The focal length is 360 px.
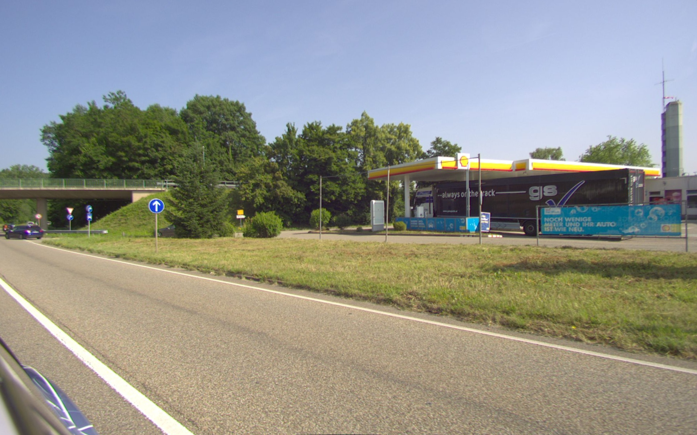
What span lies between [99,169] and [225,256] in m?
55.5

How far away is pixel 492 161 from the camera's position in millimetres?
29319

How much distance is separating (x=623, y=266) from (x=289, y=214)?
41.3m

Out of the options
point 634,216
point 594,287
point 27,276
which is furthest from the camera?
point 634,216

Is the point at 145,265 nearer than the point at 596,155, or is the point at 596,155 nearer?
the point at 145,265

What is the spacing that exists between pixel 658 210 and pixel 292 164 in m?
44.4

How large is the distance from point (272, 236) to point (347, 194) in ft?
68.7

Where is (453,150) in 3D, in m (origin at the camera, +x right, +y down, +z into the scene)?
(17.93, -10.42, 58.93)

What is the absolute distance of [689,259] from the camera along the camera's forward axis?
353 inches

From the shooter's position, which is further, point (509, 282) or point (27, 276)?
point (27, 276)

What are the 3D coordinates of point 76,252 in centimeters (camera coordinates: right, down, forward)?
(-1507, 199, 2050)

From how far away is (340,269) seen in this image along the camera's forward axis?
31.9 ft

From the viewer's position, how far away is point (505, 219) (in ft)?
84.7

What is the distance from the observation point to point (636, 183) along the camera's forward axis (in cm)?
2039

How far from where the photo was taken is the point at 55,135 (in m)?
76.7

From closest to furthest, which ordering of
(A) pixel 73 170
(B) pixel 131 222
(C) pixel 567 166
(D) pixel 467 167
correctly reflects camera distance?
(D) pixel 467 167
(C) pixel 567 166
(B) pixel 131 222
(A) pixel 73 170

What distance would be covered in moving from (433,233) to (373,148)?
27.9 metres

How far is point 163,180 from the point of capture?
59937 millimetres

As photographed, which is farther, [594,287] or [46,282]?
[46,282]

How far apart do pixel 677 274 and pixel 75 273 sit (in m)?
15.4

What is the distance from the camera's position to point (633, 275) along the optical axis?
7215 millimetres

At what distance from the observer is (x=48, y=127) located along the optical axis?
252 ft

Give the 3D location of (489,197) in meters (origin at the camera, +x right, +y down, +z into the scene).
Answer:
(10.70, -1.35, 26.51)
